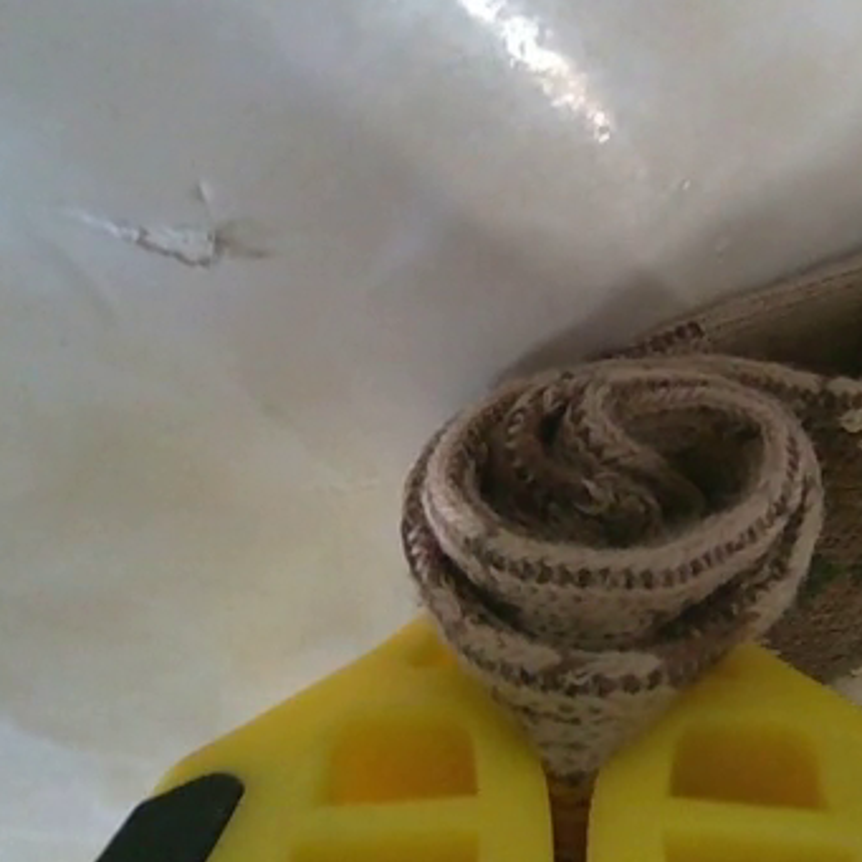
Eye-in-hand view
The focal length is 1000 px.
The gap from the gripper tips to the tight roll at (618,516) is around 0.8 inches.
